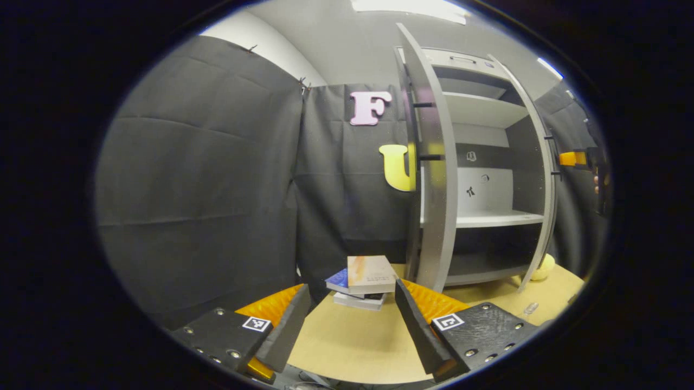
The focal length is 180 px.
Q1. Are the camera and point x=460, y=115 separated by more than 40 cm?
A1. yes

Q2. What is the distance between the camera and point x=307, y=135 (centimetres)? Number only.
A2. 100.2

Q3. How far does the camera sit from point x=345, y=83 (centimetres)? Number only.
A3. 243.0

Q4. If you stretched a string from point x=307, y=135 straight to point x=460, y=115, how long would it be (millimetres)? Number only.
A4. 866

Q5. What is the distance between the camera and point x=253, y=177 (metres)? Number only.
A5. 0.738

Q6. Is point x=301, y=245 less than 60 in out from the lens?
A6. yes

